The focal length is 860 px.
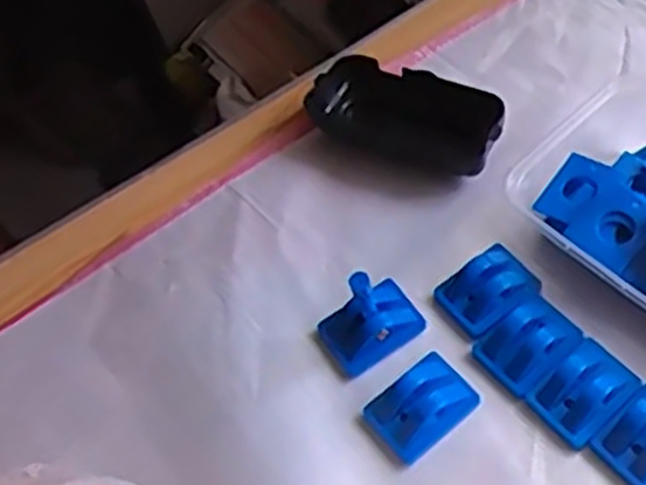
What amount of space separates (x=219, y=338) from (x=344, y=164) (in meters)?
0.13

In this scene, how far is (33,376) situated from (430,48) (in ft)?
0.96

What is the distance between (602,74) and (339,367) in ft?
0.77

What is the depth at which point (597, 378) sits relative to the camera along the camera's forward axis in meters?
0.37

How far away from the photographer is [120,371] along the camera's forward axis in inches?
17.34

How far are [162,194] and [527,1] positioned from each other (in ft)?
0.86

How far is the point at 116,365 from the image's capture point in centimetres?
44.3

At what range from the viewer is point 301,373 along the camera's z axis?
419mm

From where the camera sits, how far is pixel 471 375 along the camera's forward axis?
401 millimetres

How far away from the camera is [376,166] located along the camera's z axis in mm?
490

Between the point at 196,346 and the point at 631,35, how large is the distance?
316 mm

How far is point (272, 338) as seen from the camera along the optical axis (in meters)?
0.43

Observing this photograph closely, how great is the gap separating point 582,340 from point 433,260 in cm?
8.7

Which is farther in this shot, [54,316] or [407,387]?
[54,316]

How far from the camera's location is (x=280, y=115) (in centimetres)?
52.4

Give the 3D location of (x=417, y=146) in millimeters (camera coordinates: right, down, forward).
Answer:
(53, -54, 479)

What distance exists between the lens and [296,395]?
0.41 metres

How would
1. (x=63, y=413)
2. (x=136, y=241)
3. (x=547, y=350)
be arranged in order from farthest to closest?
(x=136, y=241) → (x=63, y=413) → (x=547, y=350)

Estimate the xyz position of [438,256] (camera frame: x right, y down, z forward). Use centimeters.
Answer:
(6.0, 0.7, 44.0)

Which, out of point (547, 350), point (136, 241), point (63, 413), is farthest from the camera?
point (136, 241)

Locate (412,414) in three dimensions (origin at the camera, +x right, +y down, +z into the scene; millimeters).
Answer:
(41, 77, 389)

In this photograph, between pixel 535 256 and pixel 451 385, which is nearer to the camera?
pixel 451 385

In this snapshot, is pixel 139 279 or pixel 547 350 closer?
pixel 547 350
